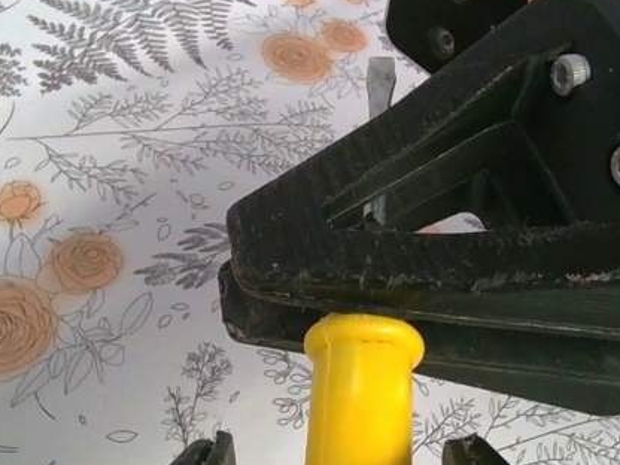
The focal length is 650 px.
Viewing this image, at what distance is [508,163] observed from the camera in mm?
128

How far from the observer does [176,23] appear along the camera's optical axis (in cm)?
35.4

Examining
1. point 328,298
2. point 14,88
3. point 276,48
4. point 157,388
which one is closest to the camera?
point 328,298

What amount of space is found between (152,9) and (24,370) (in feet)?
0.698

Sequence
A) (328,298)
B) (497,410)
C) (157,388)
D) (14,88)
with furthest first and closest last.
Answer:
(14,88) > (497,410) > (157,388) > (328,298)

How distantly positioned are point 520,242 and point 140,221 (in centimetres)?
20.9

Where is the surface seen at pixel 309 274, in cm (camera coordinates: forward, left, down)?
(9.8, 0.0, 0.6)

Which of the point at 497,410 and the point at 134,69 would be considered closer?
the point at 497,410

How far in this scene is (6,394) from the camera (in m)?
0.222

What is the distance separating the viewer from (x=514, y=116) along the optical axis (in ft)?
0.397

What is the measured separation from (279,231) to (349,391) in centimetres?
2.7

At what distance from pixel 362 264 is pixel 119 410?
162 millimetres

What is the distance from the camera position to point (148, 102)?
316 millimetres

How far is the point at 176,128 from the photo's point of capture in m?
0.311

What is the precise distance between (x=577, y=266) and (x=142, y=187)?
0.227 metres

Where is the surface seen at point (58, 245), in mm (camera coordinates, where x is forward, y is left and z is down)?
(259, 100, 5)

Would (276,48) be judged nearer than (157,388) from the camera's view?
No

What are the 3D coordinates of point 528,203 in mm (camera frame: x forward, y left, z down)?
(127, -43, -6)

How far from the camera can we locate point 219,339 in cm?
25.5

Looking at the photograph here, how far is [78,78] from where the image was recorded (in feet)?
1.025

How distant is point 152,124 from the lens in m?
0.308

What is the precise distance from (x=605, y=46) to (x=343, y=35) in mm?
296

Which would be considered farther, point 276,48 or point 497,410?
point 276,48
